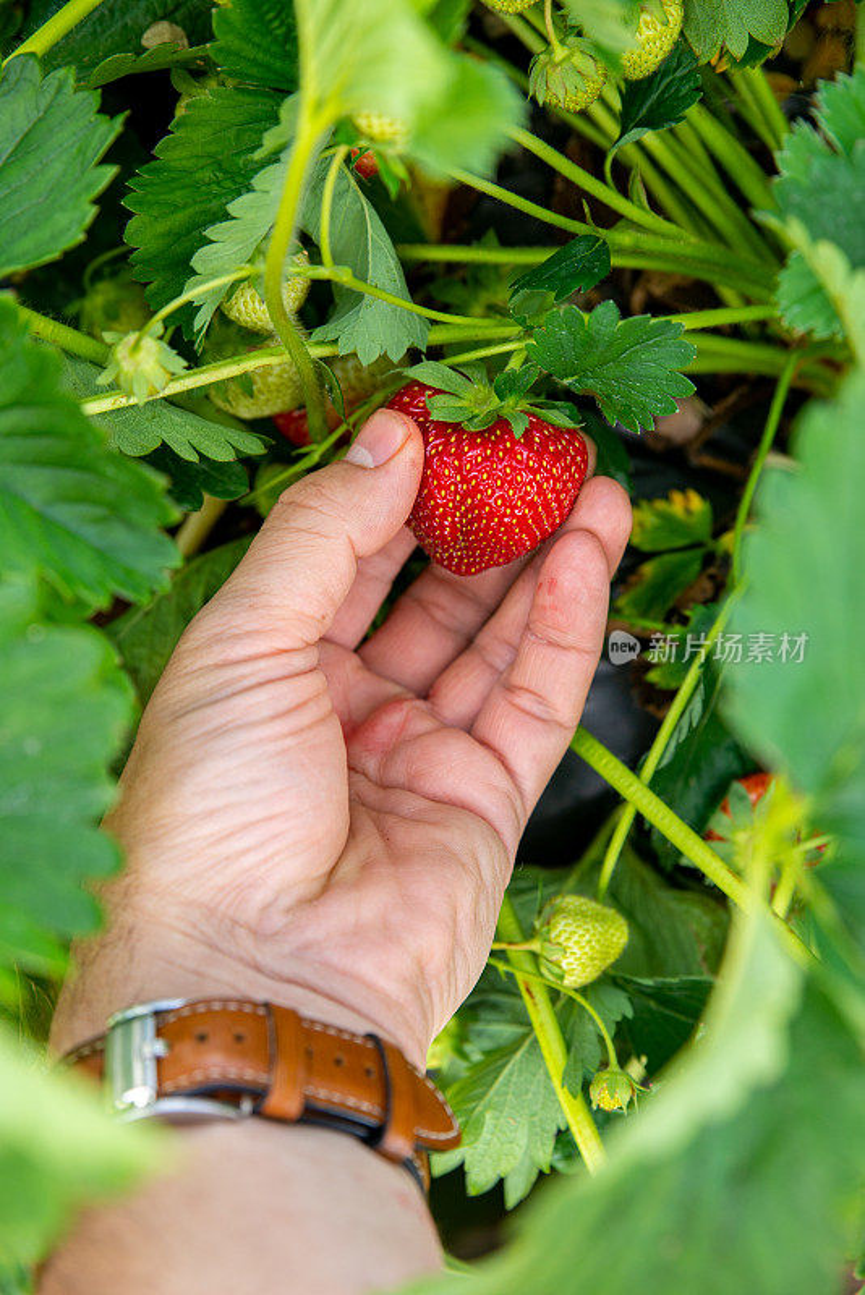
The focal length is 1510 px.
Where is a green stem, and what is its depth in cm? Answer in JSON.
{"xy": [268, 360], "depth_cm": 28.8}
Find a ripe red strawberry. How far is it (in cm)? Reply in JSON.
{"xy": [490, 484], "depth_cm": 30.9}
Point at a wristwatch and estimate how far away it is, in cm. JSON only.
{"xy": [268, 1074], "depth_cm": 25.5}
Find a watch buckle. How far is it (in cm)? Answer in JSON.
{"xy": [144, 1075], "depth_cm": 25.1}
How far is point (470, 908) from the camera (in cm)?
31.5
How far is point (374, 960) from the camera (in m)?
0.293
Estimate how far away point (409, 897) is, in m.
0.306
